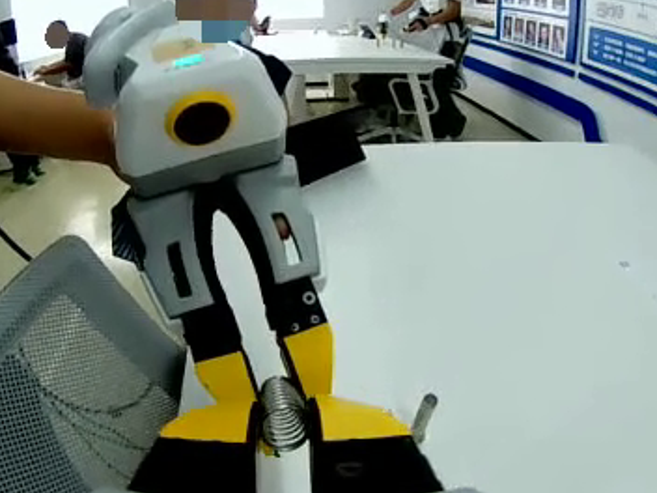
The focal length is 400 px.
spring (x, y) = (280, 413)
